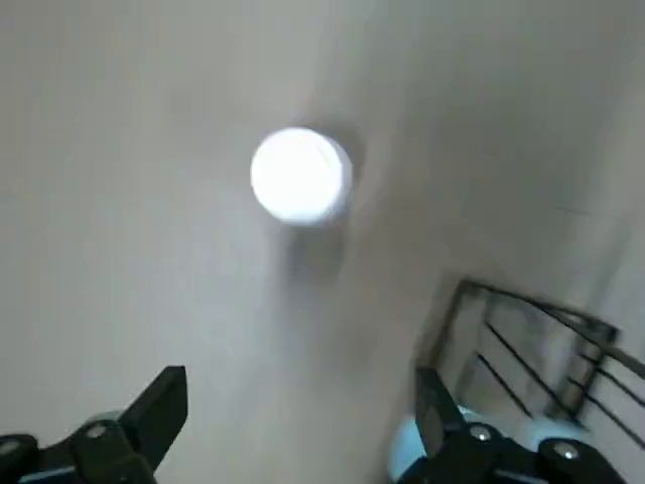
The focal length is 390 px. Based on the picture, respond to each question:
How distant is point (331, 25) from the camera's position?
302 mm

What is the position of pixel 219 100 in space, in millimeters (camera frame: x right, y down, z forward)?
(-84, -118, 313)

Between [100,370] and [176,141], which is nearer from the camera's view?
[176,141]

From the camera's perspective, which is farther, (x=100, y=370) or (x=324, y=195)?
(x=100, y=370)

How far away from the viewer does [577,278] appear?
0.322 m

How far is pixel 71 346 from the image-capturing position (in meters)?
0.346

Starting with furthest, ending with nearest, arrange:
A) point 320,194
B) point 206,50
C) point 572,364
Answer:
point 572,364, point 206,50, point 320,194

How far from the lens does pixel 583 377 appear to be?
13.10 inches

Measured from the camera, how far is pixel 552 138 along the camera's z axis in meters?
0.308

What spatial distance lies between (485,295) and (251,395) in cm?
22.0

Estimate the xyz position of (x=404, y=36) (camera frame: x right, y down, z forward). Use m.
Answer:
(0.062, -0.163, 0.301)

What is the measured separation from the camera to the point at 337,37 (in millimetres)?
303

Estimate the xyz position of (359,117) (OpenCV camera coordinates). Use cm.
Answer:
(2.8, -10.4, 31.1)

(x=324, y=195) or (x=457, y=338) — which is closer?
(x=324, y=195)

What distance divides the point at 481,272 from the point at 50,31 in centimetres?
39.8

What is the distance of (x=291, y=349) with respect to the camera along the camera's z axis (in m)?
0.339

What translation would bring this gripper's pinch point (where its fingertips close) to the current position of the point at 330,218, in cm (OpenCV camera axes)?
(1.3, -7.5, 16.5)

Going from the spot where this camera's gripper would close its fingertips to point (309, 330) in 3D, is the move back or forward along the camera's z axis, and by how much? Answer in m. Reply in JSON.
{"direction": "forward", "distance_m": 0.180}

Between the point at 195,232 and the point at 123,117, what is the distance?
109 millimetres

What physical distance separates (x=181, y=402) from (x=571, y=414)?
344mm

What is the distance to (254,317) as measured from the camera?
0.336 m

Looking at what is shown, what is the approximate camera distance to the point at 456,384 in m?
0.339

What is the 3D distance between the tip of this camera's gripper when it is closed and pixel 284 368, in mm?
196

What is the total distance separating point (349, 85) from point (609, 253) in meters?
0.253

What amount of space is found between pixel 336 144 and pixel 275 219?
0.078m

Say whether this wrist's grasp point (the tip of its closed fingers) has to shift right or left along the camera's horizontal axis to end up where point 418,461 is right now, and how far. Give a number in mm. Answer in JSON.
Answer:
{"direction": "right", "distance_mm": 28}

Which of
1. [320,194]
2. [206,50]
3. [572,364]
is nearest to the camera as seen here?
[320,194]
